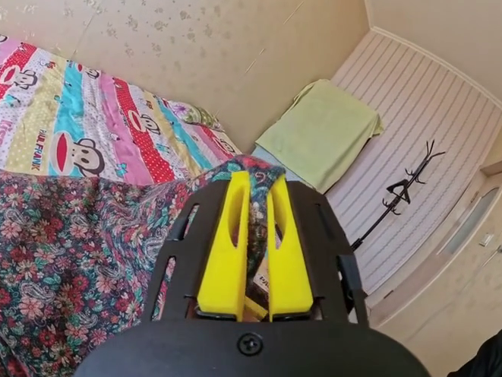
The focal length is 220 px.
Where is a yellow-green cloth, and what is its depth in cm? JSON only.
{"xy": [324, 128], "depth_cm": 195.4}
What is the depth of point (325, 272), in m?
0.07
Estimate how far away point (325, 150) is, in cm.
193.4
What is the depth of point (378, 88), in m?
1.95
